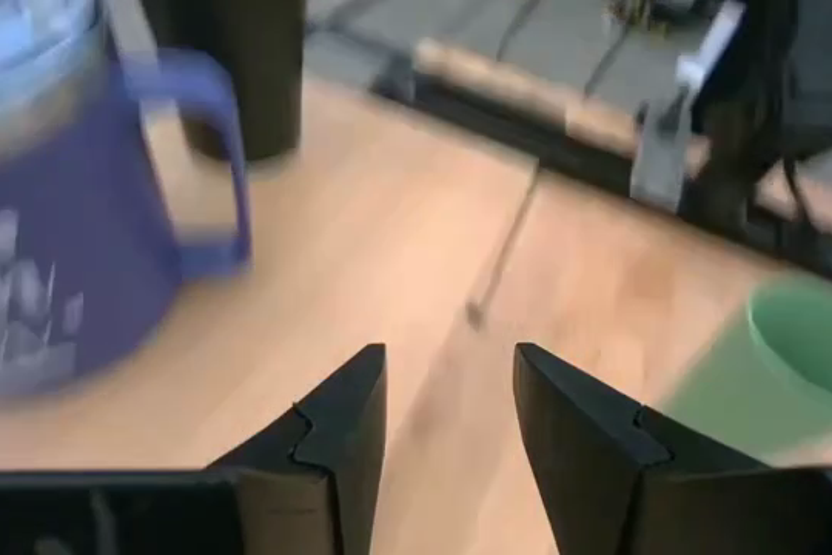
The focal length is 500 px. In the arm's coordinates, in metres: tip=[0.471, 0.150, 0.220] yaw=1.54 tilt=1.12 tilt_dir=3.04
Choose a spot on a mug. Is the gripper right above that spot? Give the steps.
Mug: at (36, 262)
Spot straight below the gripper: (406, 495)
Gap right in the image ≈ -0.113 m
Gap up in the image ≈ 0.038 m
Image right, in the arm's axes = (cos(yaw), sin(yaw)) = (cos(1.54), sin(1.54)) = (0.031, 1.000)
Image up, in the arm's axes = (-sin(yaw), cos(yaw)) = (-1.000, 0.031)
Move = gap right × image right + gap up × image up = -0.113 × (0.031, 1.000) + 0.038 × (-1.000, 0.031) = (-0.042, -0.112) m
Goal = tip + move = (0.471, 0.150) + (-0.042, -0.112) = (0.429, 0.038) m
Length of the move = √((-0.042)² + (-0.112)²) = 0.120 m
Lined up (within 0.02 m)? 0.120 ≥ 0.02, so no
